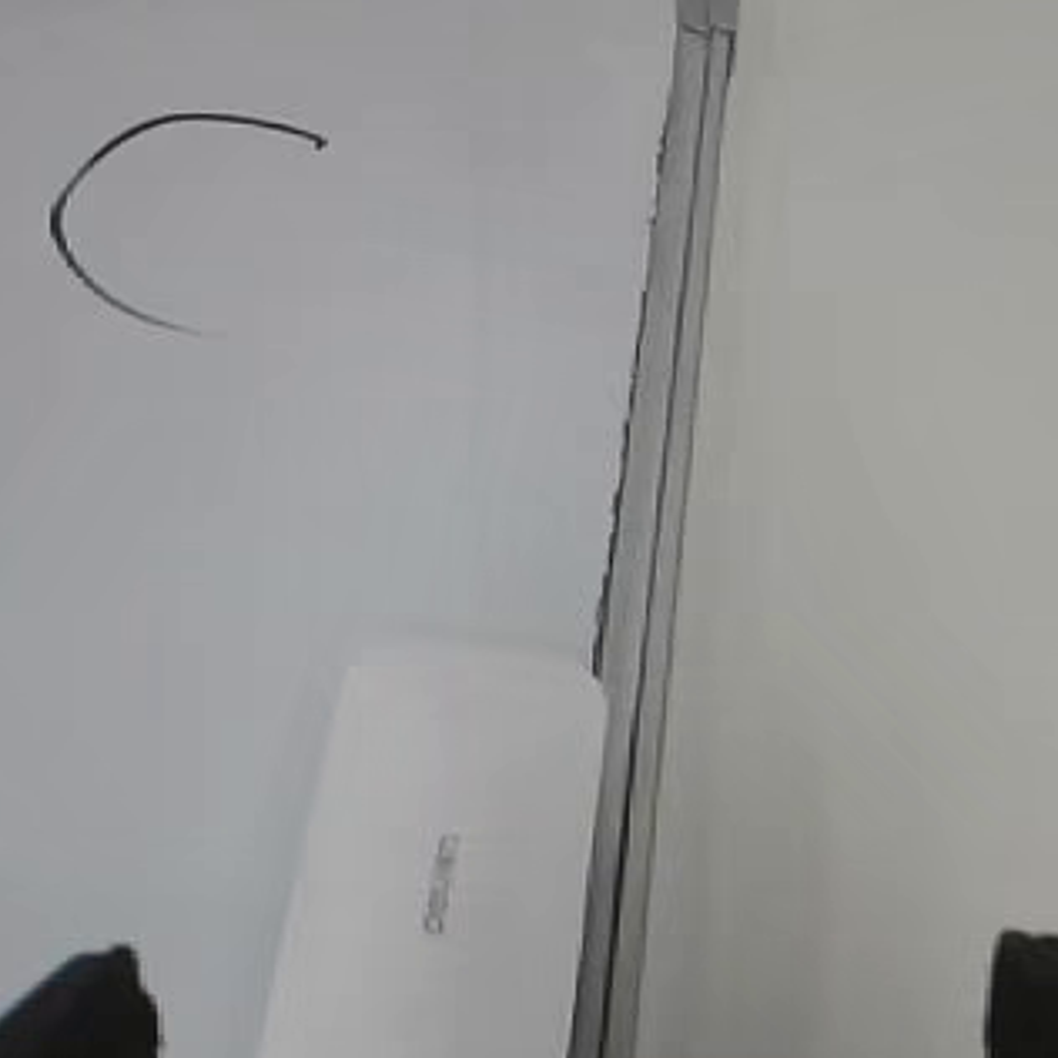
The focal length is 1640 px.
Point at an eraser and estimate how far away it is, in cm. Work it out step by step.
Position in the image: (433, 945)
Opposite edges: (284, 917), (576, 959)
Size in the image = sqrt((576 - 284)^2 + (959 - 917)^2) = 295 px
Real size: about 6.4 cm
Distance from the camera = focal length * real size / size in the image = 1640 * 6.4 / 295 = 35.6 cm
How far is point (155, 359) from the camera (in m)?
0.458
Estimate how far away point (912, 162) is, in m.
0.528
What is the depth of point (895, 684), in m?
0.422
